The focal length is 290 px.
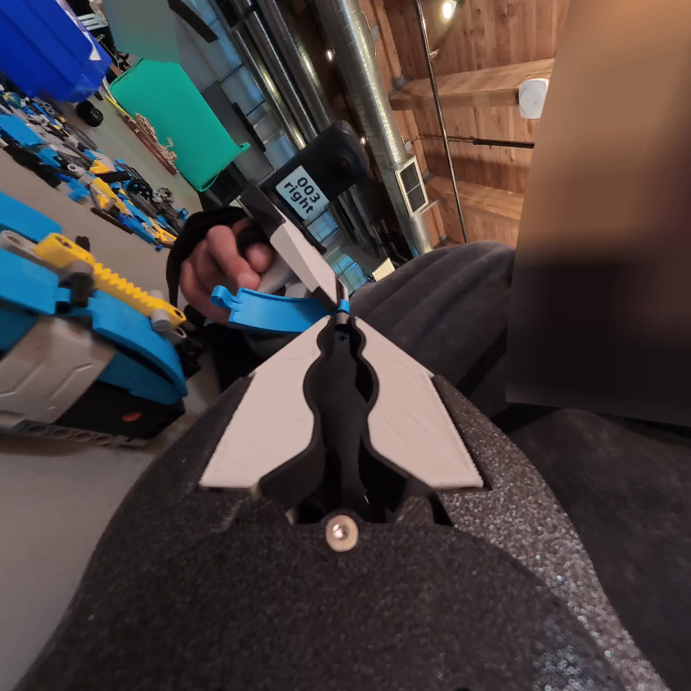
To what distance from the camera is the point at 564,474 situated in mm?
192

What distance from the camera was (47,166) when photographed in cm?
25.8

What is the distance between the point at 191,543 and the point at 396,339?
284 mm

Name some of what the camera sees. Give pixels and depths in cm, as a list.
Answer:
- blue panel [276,310]: 14.9 cm
- teal bin [175,119]: 110.4 cm

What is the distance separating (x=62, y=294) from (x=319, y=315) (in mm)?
102

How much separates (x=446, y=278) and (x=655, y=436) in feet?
0.737

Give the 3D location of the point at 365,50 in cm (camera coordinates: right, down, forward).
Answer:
(19.8, -297.7, 292.9)

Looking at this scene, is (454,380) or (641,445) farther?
(454,380)

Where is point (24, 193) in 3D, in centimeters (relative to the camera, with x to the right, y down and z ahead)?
(-24.1, -11.4, 21.8)

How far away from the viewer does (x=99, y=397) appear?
119 millimetres

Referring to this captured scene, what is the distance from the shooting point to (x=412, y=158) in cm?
371.8

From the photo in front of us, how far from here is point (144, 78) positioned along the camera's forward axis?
1026mm

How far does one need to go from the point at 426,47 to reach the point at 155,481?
3.611 meters

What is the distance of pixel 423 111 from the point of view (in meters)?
3.760

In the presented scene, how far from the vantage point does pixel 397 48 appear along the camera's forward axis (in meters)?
3.445

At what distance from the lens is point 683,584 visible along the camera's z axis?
0.480 feet

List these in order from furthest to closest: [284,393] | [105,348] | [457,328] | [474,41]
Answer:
[474,41]
[457,328]
[105,348]
[284,393]

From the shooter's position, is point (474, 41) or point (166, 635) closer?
point (166, 635)
